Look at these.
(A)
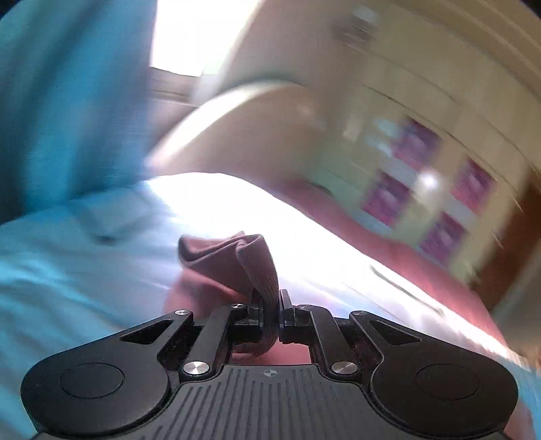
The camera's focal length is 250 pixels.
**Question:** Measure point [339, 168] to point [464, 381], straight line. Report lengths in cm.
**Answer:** Between point [339, 168] and point [464, 381], the distance is 236.9 centimeters.

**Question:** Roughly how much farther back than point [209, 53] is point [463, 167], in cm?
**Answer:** From the camera, point [463, 167] is more distant than point [209, 53] by 128.8 centimeters.

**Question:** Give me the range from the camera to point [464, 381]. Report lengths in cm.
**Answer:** Point [464, 381] appears at a camera distance of 4.5 centimeters.

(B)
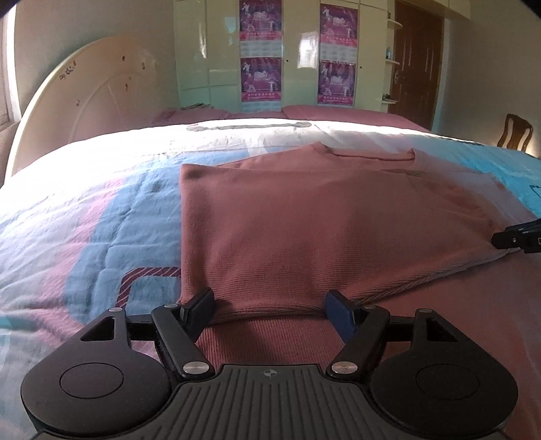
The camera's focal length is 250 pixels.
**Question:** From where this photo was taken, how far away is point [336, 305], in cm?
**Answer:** The camera is separated from point [336, 305] by 12.1 centimeters.

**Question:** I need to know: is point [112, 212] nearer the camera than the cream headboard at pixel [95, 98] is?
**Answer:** Yep

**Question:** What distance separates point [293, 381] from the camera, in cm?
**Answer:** The range from the camera to point [293, 381] is 5.8 centimeters.

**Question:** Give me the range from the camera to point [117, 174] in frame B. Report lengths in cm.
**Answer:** Relative to the camera, point [117, 174] in frame B sits at a depth of 28.2 centimeters.

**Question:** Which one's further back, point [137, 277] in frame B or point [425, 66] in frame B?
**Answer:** Between point [137, 277] in frame B and point [425, 66] in frame B, the more distant from the lens is point [425, 66] in frame B.

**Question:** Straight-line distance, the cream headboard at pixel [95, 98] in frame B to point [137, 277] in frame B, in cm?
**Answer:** The straight-line distance between the cream headboard at pixel [95, 98] in frame B and point [137, 277] in frame B is 103.7 centimeters.

